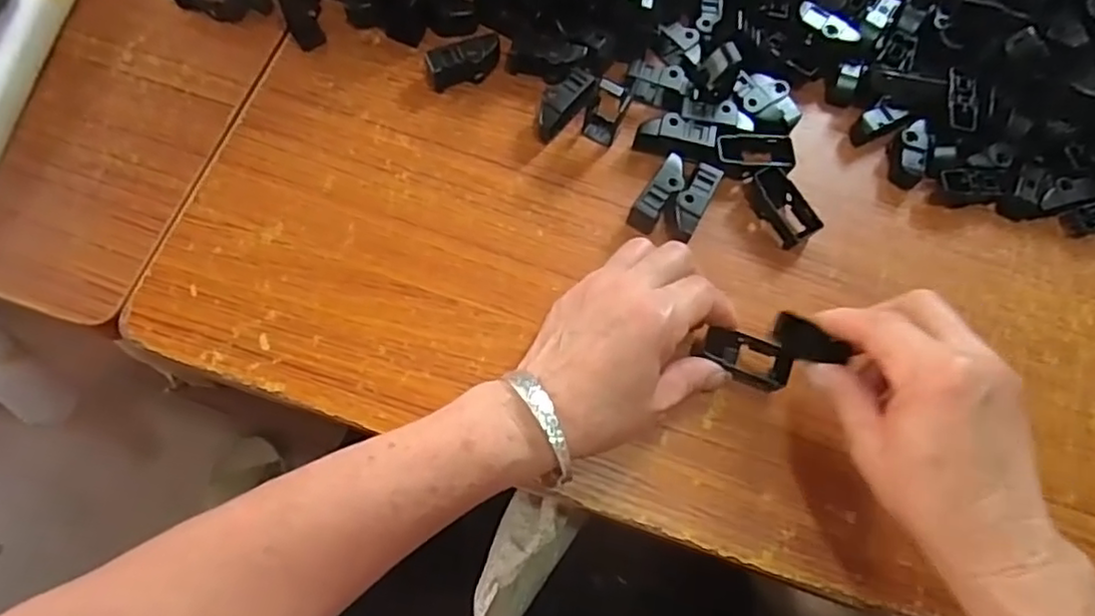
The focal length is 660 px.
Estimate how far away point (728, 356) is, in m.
0.376
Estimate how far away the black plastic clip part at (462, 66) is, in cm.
43.4
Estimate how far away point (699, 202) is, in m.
0.401
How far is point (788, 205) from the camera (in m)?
0.407
